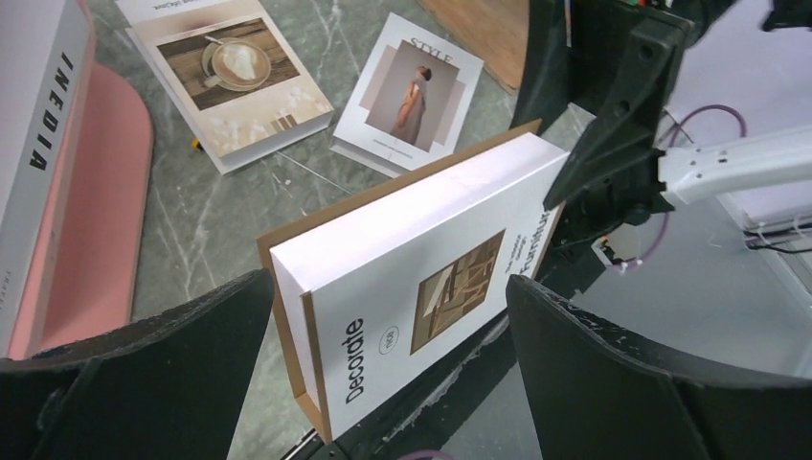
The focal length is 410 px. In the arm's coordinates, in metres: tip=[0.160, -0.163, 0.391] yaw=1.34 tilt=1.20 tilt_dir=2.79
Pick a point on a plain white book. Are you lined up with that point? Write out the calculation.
Plain white book: at (381, 251)
Where the gripper would land if lowered straight down: (359, 299)
Gap right in the image ≈ 0.007 m
Gap up in the image ≈ 0.021 m
Image right, in the arm's axes = (cos(yaw), sin(yaw)) = (cos(1.34), sin(1.34)) = (0.229, 0.973)
Image up, in the arm's axes = (-sin(yaw), cos(yaw)) = (-0.973, 0.229)
Move = gap right × image right + gap up × image up = 0.007 × (0.229, 0.973) + 0.021 × (-0.973, 0.229) = (-0.019, 0.012) m
New position = tip + move = (0.160, -0.163) + (-0.019, 0.012) = (0.141, -0.151) m
Distance to move = √((-0.019)² + 0.012²) = 0.022 m
Lined up (within 0.02 m)? 0.022 ≥ 0.02, so no
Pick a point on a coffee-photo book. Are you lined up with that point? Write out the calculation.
Coffee-photo book: at (252, 103)
Where the gripper would land if lowered straight down: (359, 299)
Gap right in the image ≈ -0.088 m
Gap up in the image ≈ 0.259 m
Image right, in the arm's axes = (cos(yaw), sin(yaw)) = (cos(1.34), sin(1.34)) = (0.229, 0.973)
Image up, in the arm's axes = (-sin(yaw), cos(yaw)) = (-0.973, 0.229)
Move = gap right × image right + gap up × image up = -0.088 × (0.229, 0.973) + 0.259 × (-0.973, 0.229) = (-0.272, -0.026) m
New position = tip + move = (0.160, -0.163) + (-0.272, -0.026) = (-0.112, -0.189) m
Distance to move = √((-0.272)² + (-0.026)²) = 0.273 m
Lined up (within 0.02 m)? 0.273 ≥ 0.02, so no
